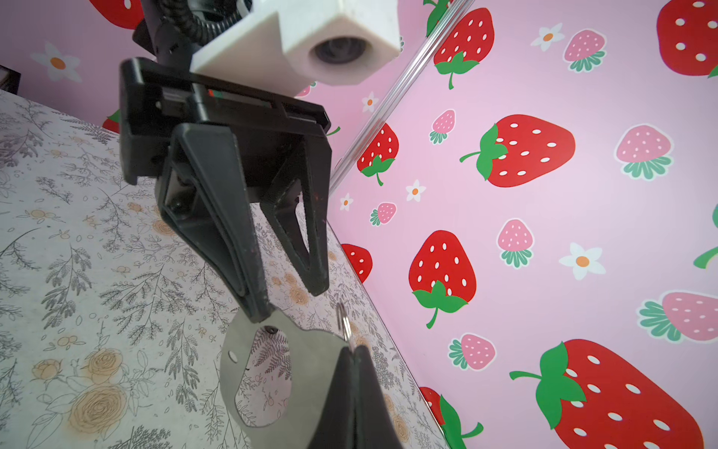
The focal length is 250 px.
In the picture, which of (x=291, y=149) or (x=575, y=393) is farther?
(x=575, y=393)

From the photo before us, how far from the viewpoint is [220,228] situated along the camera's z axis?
0.108 meters

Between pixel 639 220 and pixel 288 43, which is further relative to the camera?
pixel 639 220

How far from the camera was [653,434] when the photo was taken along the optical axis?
1.218 ft

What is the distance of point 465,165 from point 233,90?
641 millimetres

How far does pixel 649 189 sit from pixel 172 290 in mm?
787

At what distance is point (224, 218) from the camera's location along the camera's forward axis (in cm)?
10.3

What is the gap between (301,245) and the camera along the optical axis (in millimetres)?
155

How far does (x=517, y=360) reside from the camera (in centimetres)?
49.2

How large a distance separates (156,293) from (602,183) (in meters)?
0.766

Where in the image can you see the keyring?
[310, 373]

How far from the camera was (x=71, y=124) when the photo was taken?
45.8cm

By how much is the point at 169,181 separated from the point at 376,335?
1.885 feet

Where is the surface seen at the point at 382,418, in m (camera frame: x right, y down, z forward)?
(0.007, 0.046, 0.062)

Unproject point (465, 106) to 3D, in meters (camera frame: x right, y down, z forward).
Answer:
(0.304, -0.288, 0.691)

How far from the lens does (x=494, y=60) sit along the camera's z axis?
667mm

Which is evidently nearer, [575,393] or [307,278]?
[307,278]

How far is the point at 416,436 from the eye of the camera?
1.513 feet
